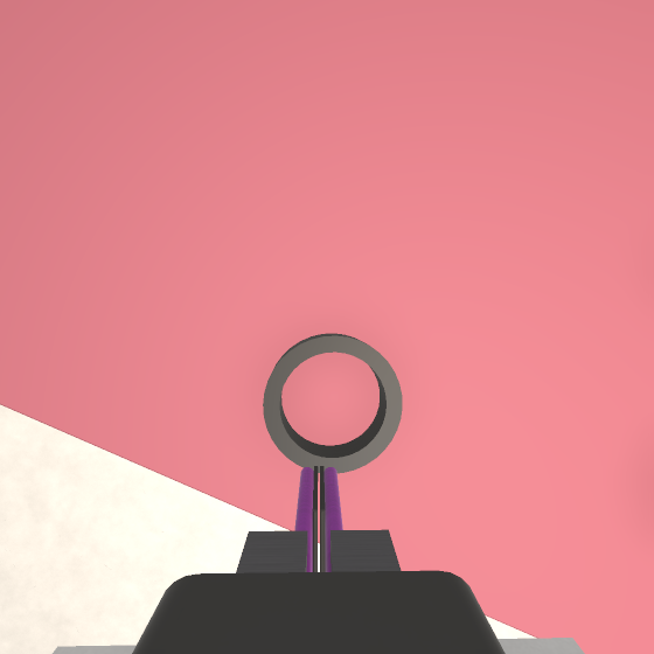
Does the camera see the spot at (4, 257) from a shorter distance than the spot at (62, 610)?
yes

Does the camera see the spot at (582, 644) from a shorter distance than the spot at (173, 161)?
no

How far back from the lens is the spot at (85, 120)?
About 26.9 centimeters.

